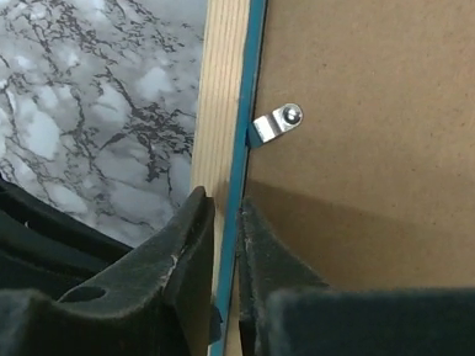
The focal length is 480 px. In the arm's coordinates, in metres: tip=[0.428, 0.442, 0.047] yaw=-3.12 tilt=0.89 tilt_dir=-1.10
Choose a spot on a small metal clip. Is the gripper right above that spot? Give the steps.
Small metal clip: at (272, 125)
Going straight down, the gripper lands at: (235, 205)
Error right in the picture ≈ 0.011 m
Error up in the picture ≈ 0.026 m
Picture right, in the arm's axes = (cos(yaw), sin(yaw)) = (cos(-3.12), sin(-3.12)) = (-1.000, -0.022)
Picture up, in the arm's axes = (-sin(yaw), cos(yaw)) = (0.022, -1.000)
Move = error right × picture right + error up × picture up = 0.011 × (-1.000, -0.022) + 0.026 × (0.022, -1.000) = (-0.010, -0.026) m
New position = tip + move = (0.428, 0.442) + (-0.010, -0.026) = (0.418, 0.416) m
Length of the move = √((-0.010)² + (-0.026)²) = 0.028 m
Lined up (within 0.02 m)? 0.028 ≥ 0.02, so no
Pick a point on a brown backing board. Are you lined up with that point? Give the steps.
Brown backing board: at (448, 41)
Going straight down, the gripper lands at: (235, 205)
Error right in the picture ≈ 0.062 m
Error up in the picture ≈ 0.048 m
Picture right, in the arm's axes = (cos(yaw), sin(yaw)) = (cos(-3.12), sin(-3.12)) = (-1.000, -0.022)
Picture up, in the arm's axes = (-sin(yaw), cos(yaw)) = (0.022, -1.000)
Move = error right × picture right + error up × picture up = 0.062 × (-1.000, -0.022) + 0.048 × (0.022, -1.000) = (-0.061, -0.049) m
New position = tip + move = (0.428, 0.442) + (-0.061, -0.049) = (0.367, 0.393) m
Length of the move = √((-0.061)² + (-0.049)²) = 0.078 m
Lined up (within 0.02 m)? 0.078 ≥ 0.02, so no
